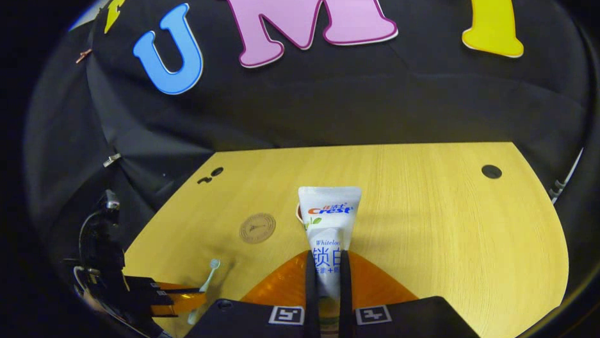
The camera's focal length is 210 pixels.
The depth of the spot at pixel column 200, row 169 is 80 cm.
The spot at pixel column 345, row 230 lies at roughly 15 cm from the camera.
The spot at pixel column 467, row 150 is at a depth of 41 cm.
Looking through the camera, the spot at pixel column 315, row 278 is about 10 cm away.
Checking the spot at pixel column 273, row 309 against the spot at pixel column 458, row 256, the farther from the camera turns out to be the spot at pixel column 458, row 256.
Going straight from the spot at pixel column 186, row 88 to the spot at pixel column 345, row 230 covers 64 cm.
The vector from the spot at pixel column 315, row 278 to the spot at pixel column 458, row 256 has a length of 29 cm.
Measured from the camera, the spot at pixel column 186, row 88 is 52 cm away.
